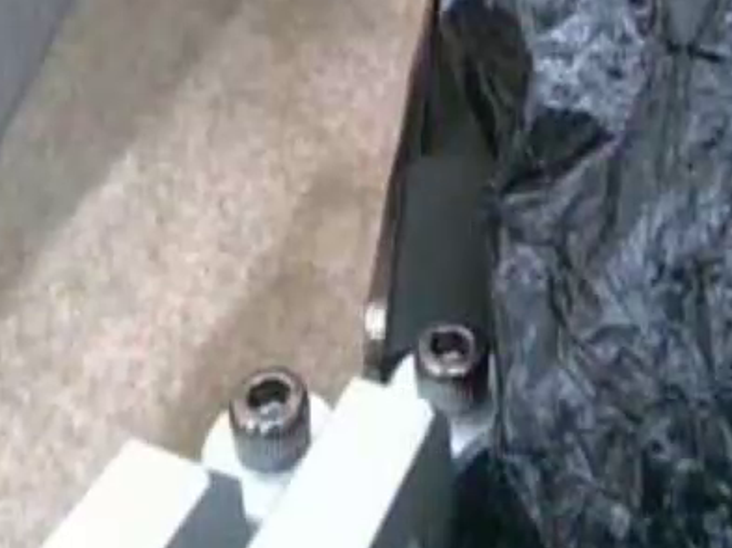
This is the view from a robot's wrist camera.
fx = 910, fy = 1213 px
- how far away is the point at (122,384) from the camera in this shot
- Maybe 46.9 cm.
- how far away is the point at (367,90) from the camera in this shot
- Maybe 59.1 cm.
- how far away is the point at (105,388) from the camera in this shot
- Maybe 46.8 cm.
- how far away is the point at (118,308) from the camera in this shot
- Maybe 49.4 cm.
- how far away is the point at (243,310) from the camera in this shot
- Maybe 49.3 cm.
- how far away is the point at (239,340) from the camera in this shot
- Maybe 48.2 cm.
